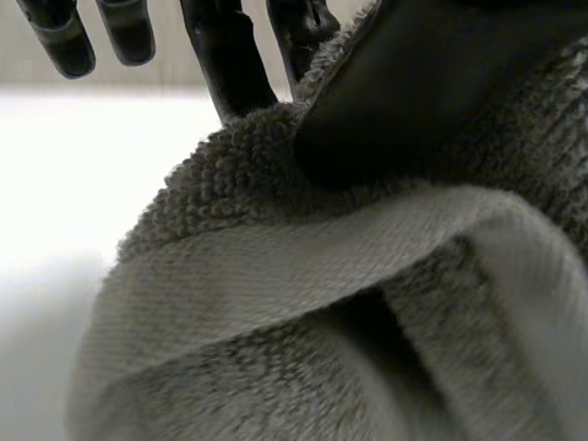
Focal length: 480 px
quick q: the surface at (192, 132) under 0.3 m from the cam? Yes or no?
Answer: no
quick q: the surface at (18, 194) under 0.25 m from the cam? Yes or no?
Answer: no
quick q: the surface at (270, 66) under 0.3 m from the cam? Yes or no?
Answer: no
quick q: the surface at (17, 200) under 0.18 m from the cam? Yes or no?
Answer: no
quick q: the surface at (77, 200) under 0.93 m from the cam? Yes or no?
Answer: yes
quick q: the surface at (346, 6) under 1.6 m from the cam? Yes or no?
Answer: yes
